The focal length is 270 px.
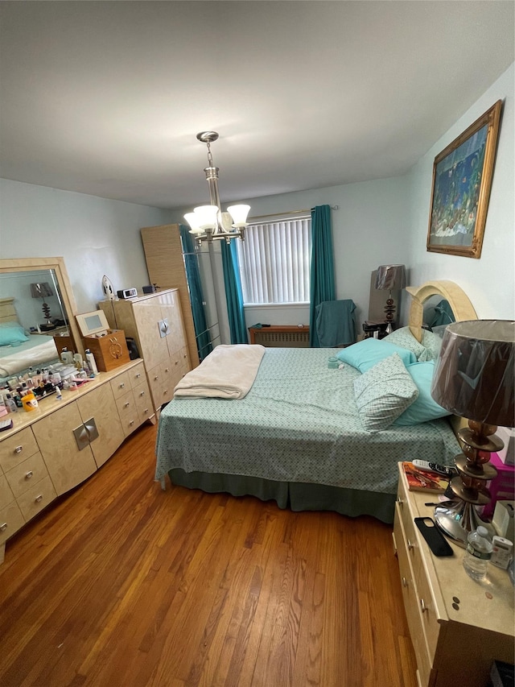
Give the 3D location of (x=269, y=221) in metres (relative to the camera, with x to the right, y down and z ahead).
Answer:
(0.16, -1.70, 3.85)

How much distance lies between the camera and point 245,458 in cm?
185

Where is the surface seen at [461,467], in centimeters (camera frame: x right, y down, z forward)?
(76, 46, 103)

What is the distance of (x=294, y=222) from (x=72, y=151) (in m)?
2.72

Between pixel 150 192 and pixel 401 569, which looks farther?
pixel 150 192

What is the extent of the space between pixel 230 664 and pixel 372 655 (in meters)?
0.61

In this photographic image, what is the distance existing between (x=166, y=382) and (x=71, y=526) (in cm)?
161

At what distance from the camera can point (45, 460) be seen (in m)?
1.90

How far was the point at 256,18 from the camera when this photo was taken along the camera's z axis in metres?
0.88

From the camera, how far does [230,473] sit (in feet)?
6.27

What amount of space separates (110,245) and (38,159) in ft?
4.36

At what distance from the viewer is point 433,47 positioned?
1.07 meters

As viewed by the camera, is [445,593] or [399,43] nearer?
[445,593]

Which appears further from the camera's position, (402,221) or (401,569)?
(402,221)

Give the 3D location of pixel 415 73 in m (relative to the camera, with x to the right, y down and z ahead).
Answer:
(0.71, -1.21, 1.24)

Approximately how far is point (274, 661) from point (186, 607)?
19.0 inches

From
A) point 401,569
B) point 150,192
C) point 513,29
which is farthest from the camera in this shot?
point 150,192

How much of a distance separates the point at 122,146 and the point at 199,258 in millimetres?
2475

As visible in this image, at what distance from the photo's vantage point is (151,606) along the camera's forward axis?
1.41 meters

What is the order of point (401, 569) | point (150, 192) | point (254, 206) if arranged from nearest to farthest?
point (401, 569), point (150, 192), point (254, 206)

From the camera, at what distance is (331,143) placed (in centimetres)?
201

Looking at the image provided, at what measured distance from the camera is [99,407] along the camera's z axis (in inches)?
91.6

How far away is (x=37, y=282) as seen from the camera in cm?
228
